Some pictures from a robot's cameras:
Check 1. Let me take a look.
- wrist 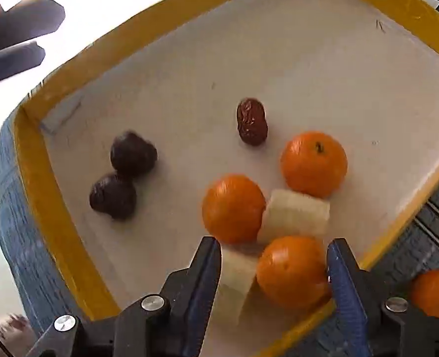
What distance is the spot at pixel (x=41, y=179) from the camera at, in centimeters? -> 18.1 centimeters from the camera.
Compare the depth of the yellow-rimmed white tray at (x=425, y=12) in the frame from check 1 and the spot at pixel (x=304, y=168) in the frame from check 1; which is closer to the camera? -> The spot at pixel (x=304, y=168) in the frame from check 1 is nearer the lens.
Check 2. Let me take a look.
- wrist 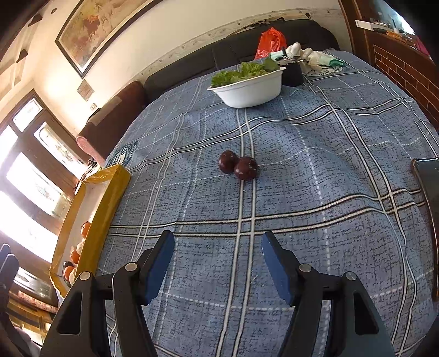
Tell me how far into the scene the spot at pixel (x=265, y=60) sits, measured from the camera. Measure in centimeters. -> About 24.6 centimeters from the camera.
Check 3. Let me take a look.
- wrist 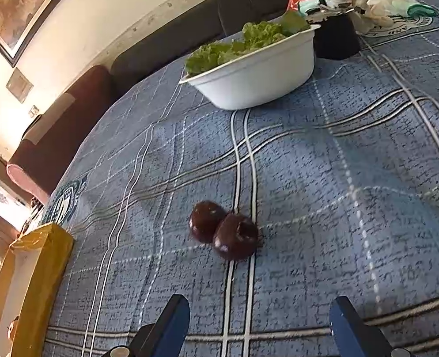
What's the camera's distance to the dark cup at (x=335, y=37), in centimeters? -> Roughly 25.4 centimeters.
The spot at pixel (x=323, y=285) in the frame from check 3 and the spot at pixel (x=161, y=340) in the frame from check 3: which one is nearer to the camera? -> I'd say the spot at pixel (x=161, y=340) in the frame from check 3.
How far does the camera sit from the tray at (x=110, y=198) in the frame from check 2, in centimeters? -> I'd estimate 28.5 centimeters.
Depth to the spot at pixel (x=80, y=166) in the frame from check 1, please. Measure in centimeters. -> The camera is 20.4 centimeters from the spot at pixel (x=80, y=166) in the frame from check 1.
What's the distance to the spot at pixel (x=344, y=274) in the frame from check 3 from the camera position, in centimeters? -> Roughly 11.9 centimeters.
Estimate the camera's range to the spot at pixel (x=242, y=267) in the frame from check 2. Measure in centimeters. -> Roughly 14.2 centimeters from the viewpoint.
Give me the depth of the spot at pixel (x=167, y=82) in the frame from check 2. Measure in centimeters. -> Maybe 133.6 centimeters.
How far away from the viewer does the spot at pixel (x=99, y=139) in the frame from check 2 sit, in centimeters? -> It's about 115.0 centimeters away.
